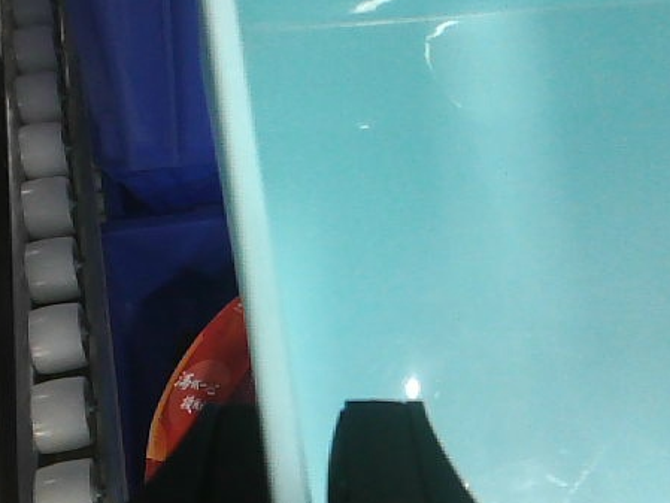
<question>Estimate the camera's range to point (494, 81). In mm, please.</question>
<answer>224mm</answer>
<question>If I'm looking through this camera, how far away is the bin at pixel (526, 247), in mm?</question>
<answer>213mm</answer>
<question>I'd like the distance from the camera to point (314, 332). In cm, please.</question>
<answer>20.6cm</answer>
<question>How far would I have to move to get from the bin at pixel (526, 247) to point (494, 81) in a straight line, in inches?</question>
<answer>2.0in</answer>
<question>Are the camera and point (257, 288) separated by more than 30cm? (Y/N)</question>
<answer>N</answer>
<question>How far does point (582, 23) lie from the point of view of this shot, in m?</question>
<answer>0.234m</answer>
